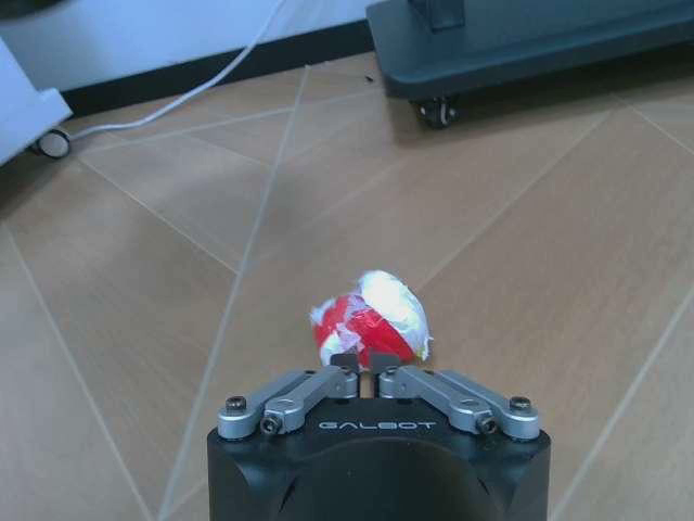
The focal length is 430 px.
Give the depth of the spot at 473,422 relative to the camera. Report lengths in centimeters.
12.5

What depth does the camera see the spot at 202,88 at, in centimeters?
82.9

Which of the spot at 625,317 and the spot at 54,284 is the camera farther from?
spot at 54,284

